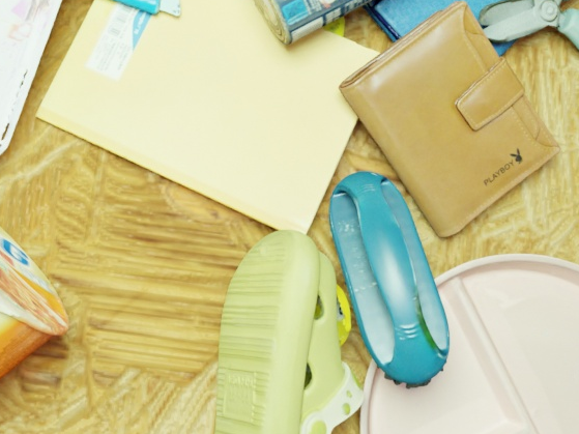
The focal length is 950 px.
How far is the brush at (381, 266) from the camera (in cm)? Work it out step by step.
Edge pixels: (352, 173), (422, 385)
Actual size parallel to the image plane ≈ 14.3 cm
Apparent size = sqrt((422 - 352)^2 + (385 - 173)^2) = 223 px
Distance from the camera = focal length * actual size / apparent size = 950 * 14.3 / 223 = 60.9 cm
